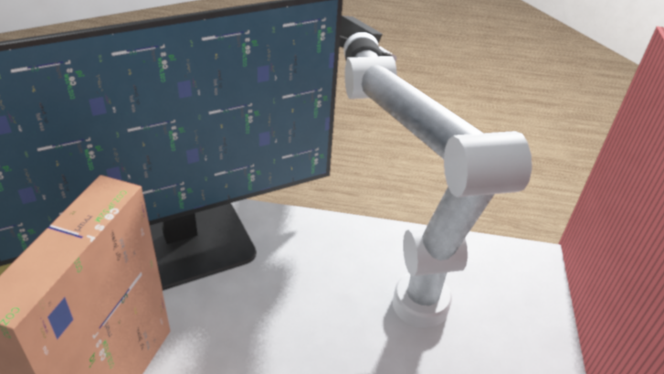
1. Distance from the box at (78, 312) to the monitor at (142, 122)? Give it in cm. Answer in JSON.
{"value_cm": 30.1}
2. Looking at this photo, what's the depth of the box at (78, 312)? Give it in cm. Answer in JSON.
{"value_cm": 64.1}
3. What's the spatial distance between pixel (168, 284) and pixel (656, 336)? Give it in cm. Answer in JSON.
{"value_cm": 69.2}
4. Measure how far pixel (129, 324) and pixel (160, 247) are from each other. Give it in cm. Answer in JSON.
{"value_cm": 26.2}
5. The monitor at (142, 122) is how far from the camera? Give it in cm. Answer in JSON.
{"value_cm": 83.9}
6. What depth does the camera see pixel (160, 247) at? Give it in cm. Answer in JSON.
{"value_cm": 101.0}
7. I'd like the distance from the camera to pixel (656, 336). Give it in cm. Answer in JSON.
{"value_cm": 69.4}
